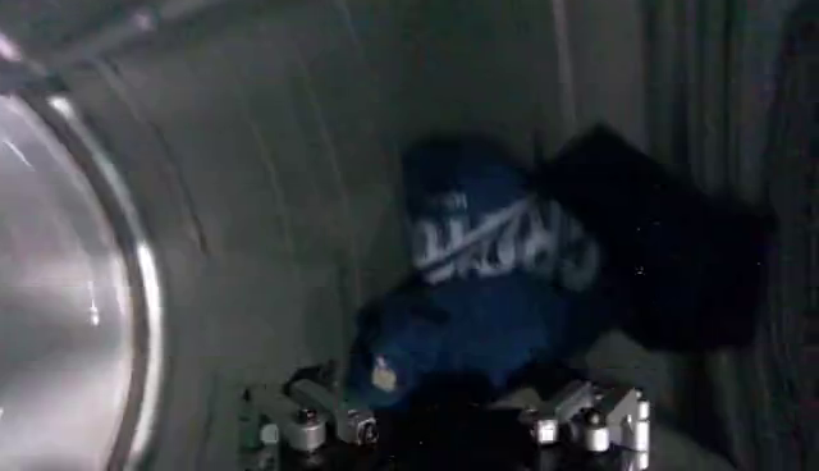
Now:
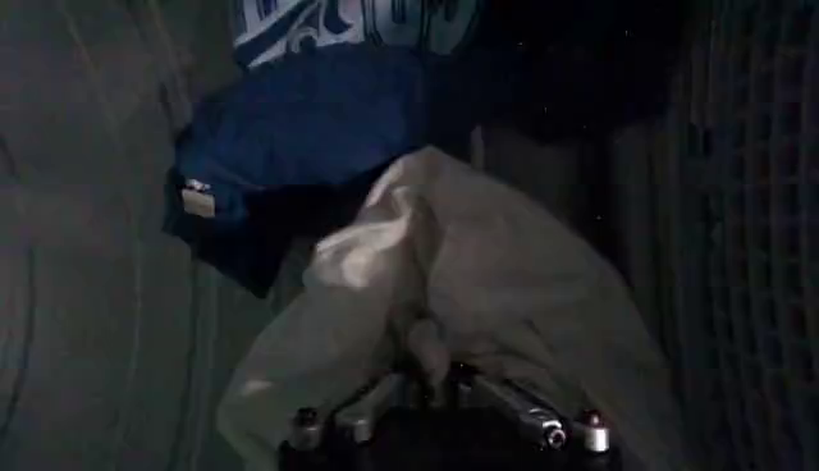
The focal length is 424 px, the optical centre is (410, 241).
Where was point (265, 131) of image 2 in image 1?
[440, 332]
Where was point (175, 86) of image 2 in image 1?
[352, 271]
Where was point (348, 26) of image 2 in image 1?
[503, 265]
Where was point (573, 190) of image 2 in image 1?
[677, 394]
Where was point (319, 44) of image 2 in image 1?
[480, 273]
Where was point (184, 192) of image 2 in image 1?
[376, 369]
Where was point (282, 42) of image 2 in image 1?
[452, 266]
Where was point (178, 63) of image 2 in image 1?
[357, 255]
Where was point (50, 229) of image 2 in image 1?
[235, 364]
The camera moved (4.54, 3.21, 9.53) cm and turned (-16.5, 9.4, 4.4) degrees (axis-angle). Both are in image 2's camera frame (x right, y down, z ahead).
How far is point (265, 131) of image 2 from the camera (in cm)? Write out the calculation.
Match in image 1: (440, 332)
Lens distortion: small
With the camera's turn undone = (440, 332) rotated by (16.5, -9.4, -4.4) degrees = (372, 209)
Disparity in x = 372 - 265 = 107 px
Pixels from centre = 372 - 410 = -38 px
Depth = (focal length * move right - pixels from centre * move ahead) / disparity = (424 * 4.54 - (-38) * 9.53) / 107 = (1924.96 - (-362.14)) / 107 = 2287.1 / 107 = 21.4 cm
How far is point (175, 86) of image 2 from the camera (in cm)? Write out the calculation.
Match in image 1: (352, 271)
Lens distortion: small
With the camera's turn undone = (352, 271) rotated by (16.5, -9.4, -4.4) degrees = (274, 154)
Disparity in x = 274 - 175 = 99 px
Pixels from centre = 274 - 410 = -136 px
Depth = (focal length * move right - pixels from centre * move ahead) / disparity = (424 * 4.54 - (-136) * 9.53) / 99 = (1924.96 - (-1296.08)) / 99 = 3221.04 / 99 = 32.5 cm
